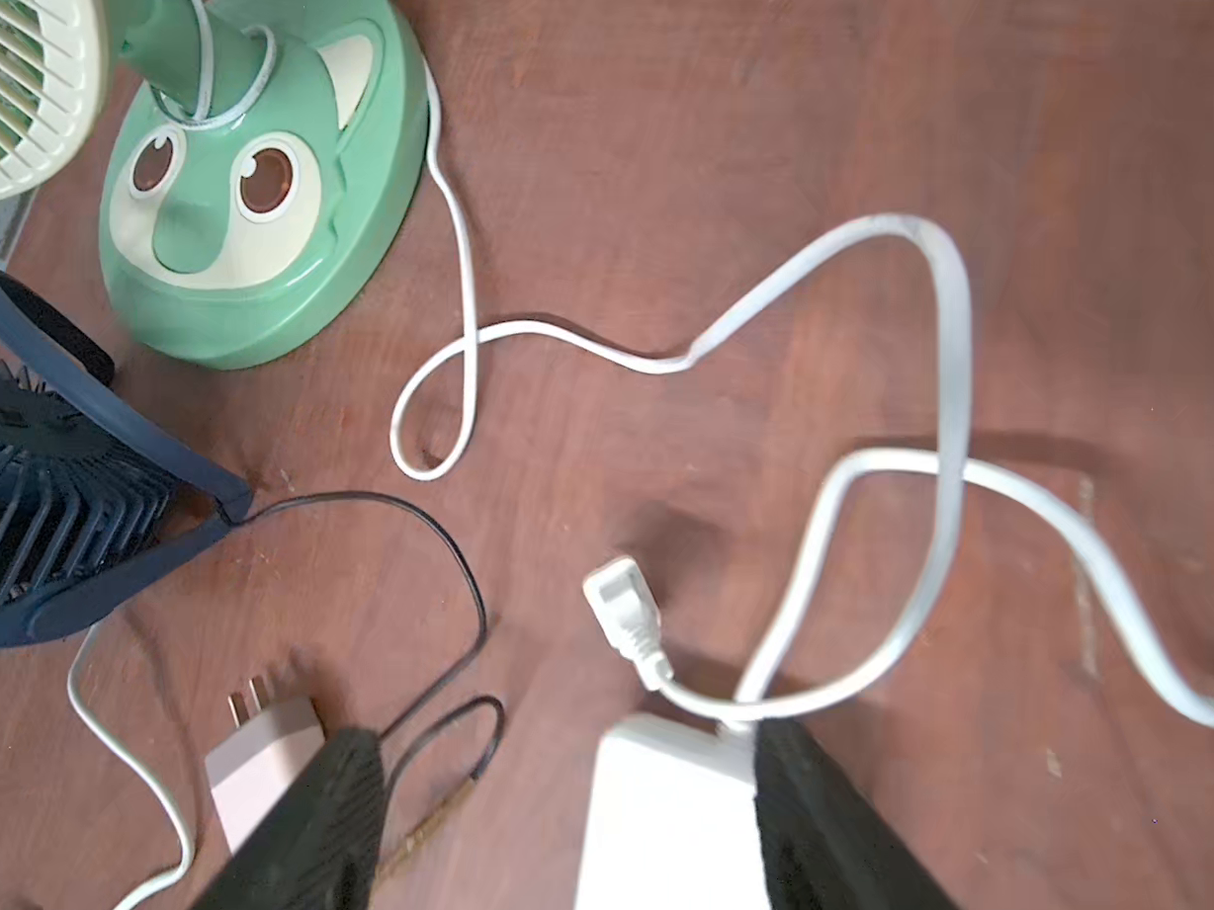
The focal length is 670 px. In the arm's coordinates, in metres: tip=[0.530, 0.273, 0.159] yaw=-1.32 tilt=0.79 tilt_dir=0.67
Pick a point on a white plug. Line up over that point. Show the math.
White plug: at (620, 601)
Going straight down, the gripper lands at: (748, 660)
Offset right in the image ≈ -0.039 m
Offset up in the image ≈ 0.017 m
Image right, in the arm's axes = (cos(yaw), sin(yaw)) = (cos(-1.32), sin(-1.32)) = (0.248, -0.969)
Image up, in the arm's axes = (-sin(yaw), cos(yaw)) = (0.969, 0.248)
Move = offset right · image right + offset up · image up = -0.039 · (0.248, -0.969) + 0.017 · (0.969, 0.248) = (0.007, 0.042) m
New position = tip + move = (0.530, 0.273) + (0.007, 0.042) = (0.537, 0.315) m
Length of the move = √(0.007² + 0.042²) = 0.043 m
Already lined up (within 0.02 m)? 0.043 ≥ 0.02, so no
